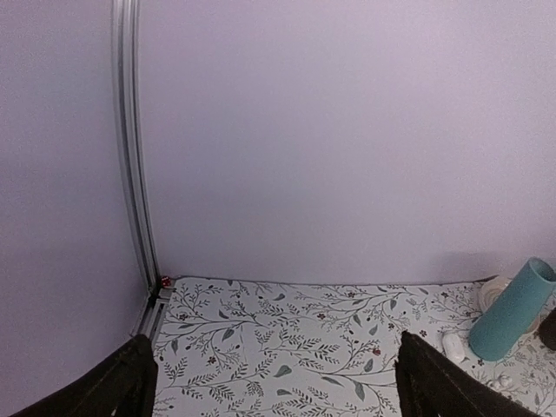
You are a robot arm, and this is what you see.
Which one is less deep in the scene, the point at column 26, row 177 or the point at column 229, row 138? Reply in plain English.
Checking the point at column 26, row 177 against the point at column 229, row 138, the one with less depth is the point at column 26, row 177.
Looking at this photo, what's the depth of the point at column 65, row 93? Reply in plain English.
In this image, the depth of the point at column 65, row 93 is roughly 26.5 centimeters.
Looking at this photo, what's the depth of the point at column 93, row 292? Reply in plain English.
The distance from the camera to the point at column 93, row 292 is 36.3 centimeters.
Am I right that the point at column 454, row 246 is closer to the camera than the point at column 439, row 31, or not?
No.
